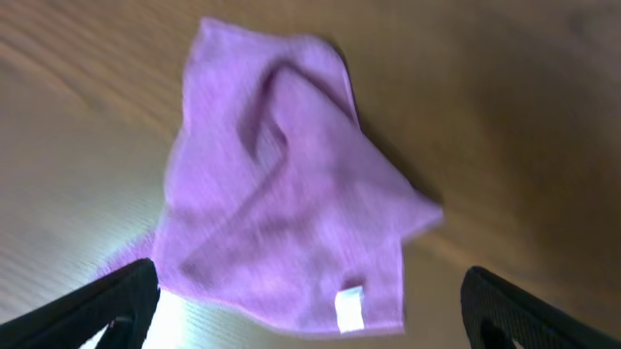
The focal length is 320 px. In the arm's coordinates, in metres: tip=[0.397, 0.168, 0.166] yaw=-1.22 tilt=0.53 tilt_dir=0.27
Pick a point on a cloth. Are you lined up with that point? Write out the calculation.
Cloth: at (294, 209)
Going straight down, the gripper lands at: (298, 234)
Gap right in the image: about -0.004 m
Gap up in the image: about 0.020 m
Image right, in the arm's axes = (cos(yaw), sin(yaw)) = (cos(-1.22), sin(-1.22)) = (0.344, -0.939)
Image up, in the arm's axes = (-sin(yaw), cos(yaw)) = (0.939, 0.344)
Move = gap right * image right + gap up * image up = -0.004 * (0.344, -0.939) + 0.020 * (0.939, 0.344) = (0.017, 0.011) m
Target = tip + move = (0.397, 0.168) + (0.017, 0.011) = (0.414, 0.179) m
Length of the move = sqrt(0.017^2 + 0.011^2) = 0.02025 m
Lined up (within 0.02 m)? 0.02025 >= 0.02, so no
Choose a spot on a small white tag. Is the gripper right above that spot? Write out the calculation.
Small white tag: at (347, 301)
Going straight down, the gripper lands at: (298, 234)
Gap right in the image: about 0.041 m
Gap up in the image: about -0.056 m
Image right, in the arm's axes = (cos(yaw), sin(yaw)) = (cos(-1.22), sin(-1.22)) = (0.344, -0.939)
Image up, in the arm's axes = (-sin(yaw), cos(yaw)) = (0.939, 0.344)
Move = gap right * image right + gap up * image up = 0.041 * (0.344, -0.939) + (-0.056) * (0.939, 0.344) = (-0.038, -0.058) m
Target = tip + move = (0.397, 0.168) + (-0.038, -0.058) = (0.359, 0.110) m
Length of the move = sqrt((-0.038)^2 + (-0.058)^2) = 0.069 m
Lined up (within 0.02 m)? 0.069 >= 0.02, so no
